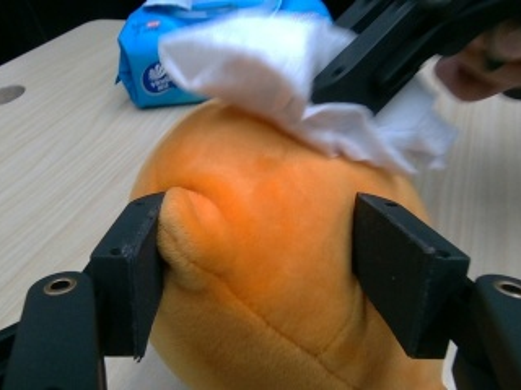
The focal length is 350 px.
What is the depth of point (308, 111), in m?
0.102
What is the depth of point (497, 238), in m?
0.199
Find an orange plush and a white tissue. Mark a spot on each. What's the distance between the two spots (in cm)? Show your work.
Orange plush: at (269, 324), depth ≈ 8.1 cm
White tissue: at (248, 59), depth ≈ 8.9 cm
Difference in the image plane ≈ 6.4 cm
Depth difference = 8.9 - 8.1 = 0.8 cm
Straight-line distance = √(difference in the image plane² + depth difference²) = √(6.4² + 0.8²) = 6.4 cm
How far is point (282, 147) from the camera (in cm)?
10.7
